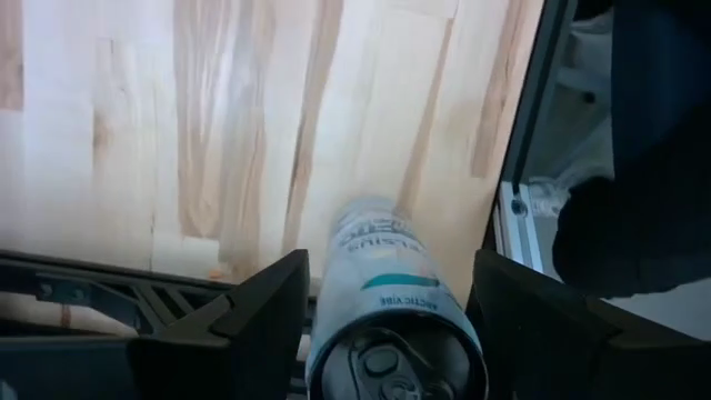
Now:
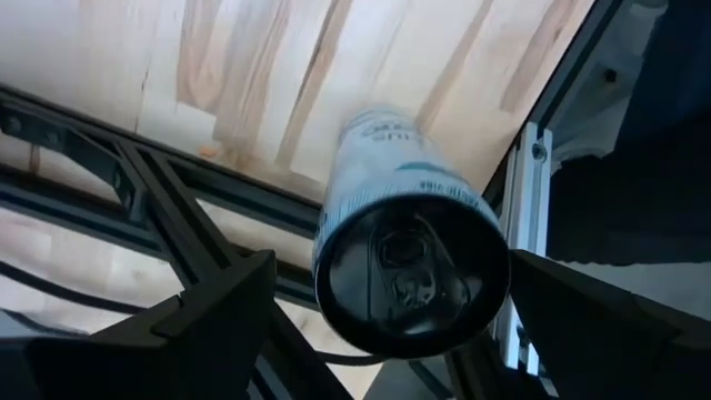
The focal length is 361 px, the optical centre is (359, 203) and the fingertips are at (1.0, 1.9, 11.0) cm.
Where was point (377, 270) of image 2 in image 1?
[362, 383]
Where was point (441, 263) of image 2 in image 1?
[420, 368]
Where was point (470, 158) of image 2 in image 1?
[455, 229]
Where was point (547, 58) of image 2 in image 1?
[501, 122]
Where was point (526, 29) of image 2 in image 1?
[474, 104]
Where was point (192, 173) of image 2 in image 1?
[203, 298]
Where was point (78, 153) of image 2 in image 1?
[101, 304]
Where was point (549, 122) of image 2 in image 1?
[522, 176]
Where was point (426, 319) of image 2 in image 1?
out of view
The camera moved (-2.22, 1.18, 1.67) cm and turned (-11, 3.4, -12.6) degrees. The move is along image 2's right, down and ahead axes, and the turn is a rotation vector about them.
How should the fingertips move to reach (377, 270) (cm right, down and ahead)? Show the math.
Match in image 1: (362, 383)
Lens distortion: small
Corrected for the turn = (362, 383) rotated by (11, -3.4, 12.6) degrees = (312, 299)
Disparity in x = 312 - 377 = -65 px
Pixels from centre = 312 - 359 = -47 px
Depth = (focal length · move right - pixels from centre · move ahead) / disparity = (361 · (-2.22) - (-47) · 1.67) / (-65) = (-801.42 - (-78.49)) / (-65) = -722.93 / (-65) = 11.1 cm
Right of the camera = (x - centre x) · depth / focal length = (377 - 359) · 11.1 / 361 = 0.6 cm
Down from the camera = (y - centre y) · depth / focal length = (270 - 203) · 11.1 / 361 = 2.1 cm
Offset = (right, down, depth) - fingertips = (0.6, 2.1, 11.1) - (1.0, 1.9, 11.0) = (-0.4, 0.2, 0.1) cm
Would closing now pinch that exact spot? yes
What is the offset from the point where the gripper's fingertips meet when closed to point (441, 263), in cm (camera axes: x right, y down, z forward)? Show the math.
Match in image 1: (420, 368)
Lens distortion: small
Corrected for the turn = (420, 368) rotated by (11, -3.4, 12.6) degrees = (368, 296)
Disparity in x = 368 - 441 = -73 px
Pixels from centre = 368 - 359 = 9 px
Depth = (focal length · move right - pixels from centre · move ahead) / disparity = (361 · (-2.22) - 9 · 1.67) / (-73) = (-801.42 - 15.03) / (-73) = -816.45 / (-73) = 11.2 cm
Right of the camera = (x - centre x) · depth / focal length = (441 - 359) · 11.2 / 361 = 2.5 cm
Down from the camera = (y - centre y) · depth / focal length = (263 - 203) · 11.2 / 361 = 1.9 cm
Offset = (right, down, depth) - fingertips = (2.5, 1.9, 11.2) - (1.0, 1.9, 11.0) = (1.5, 0.0, 0.2) cm
Would closing now pinch that exact spot? yes
